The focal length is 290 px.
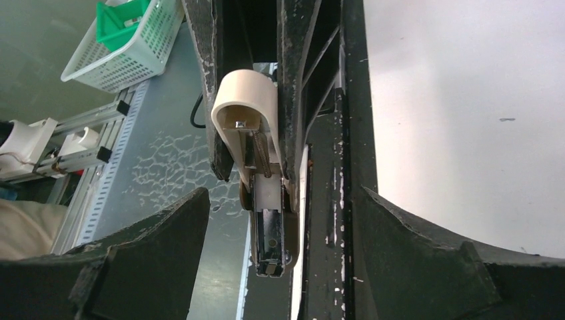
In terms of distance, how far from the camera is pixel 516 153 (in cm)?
28.4

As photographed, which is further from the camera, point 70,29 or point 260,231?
point 70,29

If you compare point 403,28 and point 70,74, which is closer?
point 403,28

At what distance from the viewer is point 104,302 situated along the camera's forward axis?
0.06 metres

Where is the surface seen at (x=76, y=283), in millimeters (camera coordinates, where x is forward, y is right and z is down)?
(52, -39, 23)

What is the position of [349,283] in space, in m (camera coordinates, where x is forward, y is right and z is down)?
(0.300, 0.068, 0.129)

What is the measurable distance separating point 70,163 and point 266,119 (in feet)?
2.35

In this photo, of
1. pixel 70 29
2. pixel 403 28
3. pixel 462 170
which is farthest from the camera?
pixel 70 29

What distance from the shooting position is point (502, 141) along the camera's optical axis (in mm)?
294

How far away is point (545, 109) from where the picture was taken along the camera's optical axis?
0.29 m

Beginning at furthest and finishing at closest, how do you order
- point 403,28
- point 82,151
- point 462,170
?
point 82,151
point 403,28
point 462,170

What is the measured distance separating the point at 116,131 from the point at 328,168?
52.9cm

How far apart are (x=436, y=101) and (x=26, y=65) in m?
2.55

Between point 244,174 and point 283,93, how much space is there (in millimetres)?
43

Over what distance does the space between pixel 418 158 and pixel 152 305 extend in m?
0.31

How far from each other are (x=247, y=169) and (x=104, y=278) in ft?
0.24

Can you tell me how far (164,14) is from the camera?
0.68 m

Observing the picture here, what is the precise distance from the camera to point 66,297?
0.05 meters

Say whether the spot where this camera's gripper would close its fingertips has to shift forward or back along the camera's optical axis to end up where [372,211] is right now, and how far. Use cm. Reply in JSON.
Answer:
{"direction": "back", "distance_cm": 3.1}

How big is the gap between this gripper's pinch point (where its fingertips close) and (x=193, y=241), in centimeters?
5.0

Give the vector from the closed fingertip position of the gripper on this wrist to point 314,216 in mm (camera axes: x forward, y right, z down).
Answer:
(197, 37, 51)

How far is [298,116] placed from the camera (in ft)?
0.35

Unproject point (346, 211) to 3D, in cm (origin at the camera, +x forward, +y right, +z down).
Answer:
(33.4, 7.2, 6.0)

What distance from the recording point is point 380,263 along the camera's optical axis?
110 millimetres

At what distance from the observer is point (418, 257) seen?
0.260ft

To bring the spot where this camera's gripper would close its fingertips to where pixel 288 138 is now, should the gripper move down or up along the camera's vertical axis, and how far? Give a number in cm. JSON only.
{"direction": "up", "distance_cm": 2.5}

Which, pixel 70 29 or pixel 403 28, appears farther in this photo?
pixel 70 29
